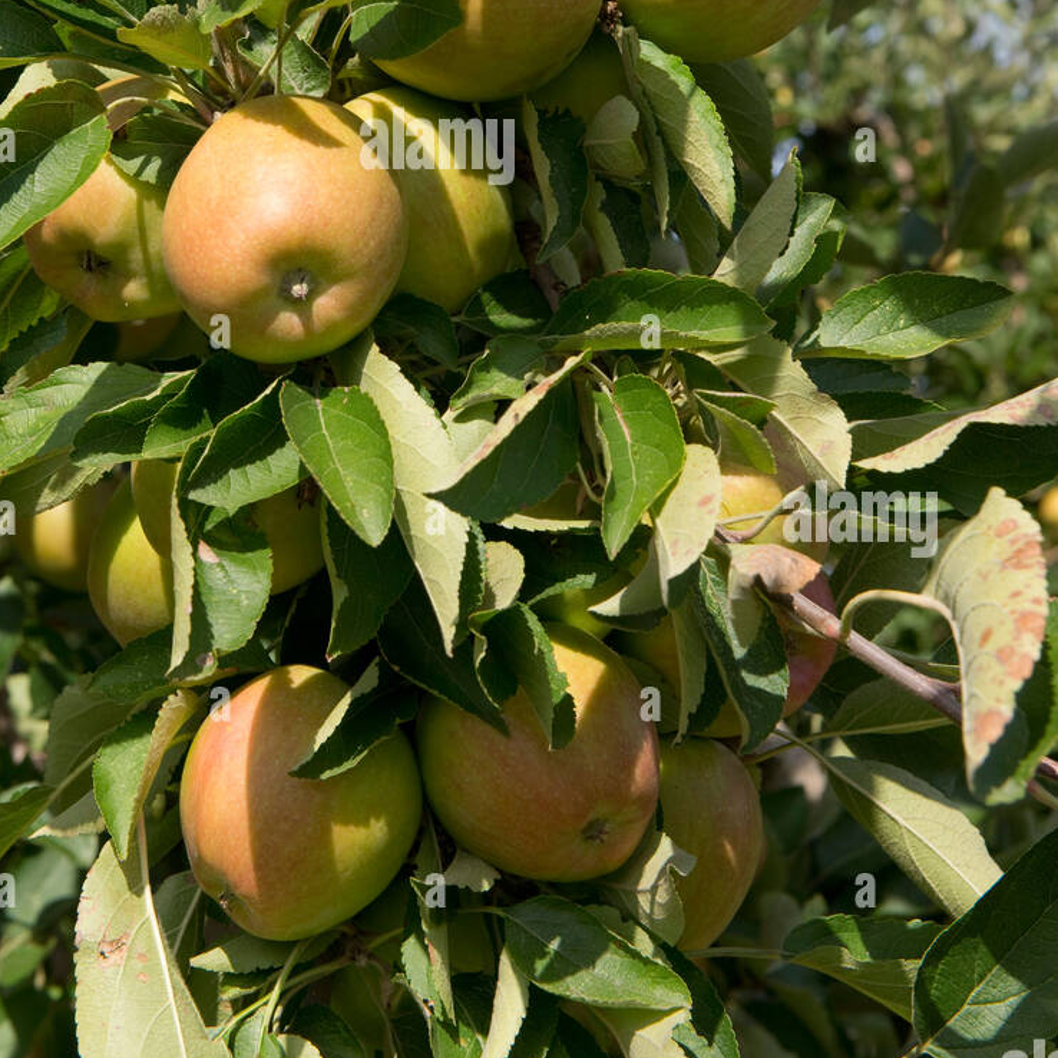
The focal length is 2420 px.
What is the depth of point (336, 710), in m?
0.708
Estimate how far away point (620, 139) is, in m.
0.743
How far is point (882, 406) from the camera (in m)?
0.794
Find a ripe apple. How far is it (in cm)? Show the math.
Position in the image: (287, 816)
Edges: (255, 678), (326, 932)
Size in pixels = sqrt((326 - 255)^2 + (932 - 678)^2) = 264 px
Actual size: about 7.8 cm
Distance from the camera = focal length * actual size / size in pixels = 2420 * 7.8 / 264 = 71.5 cm
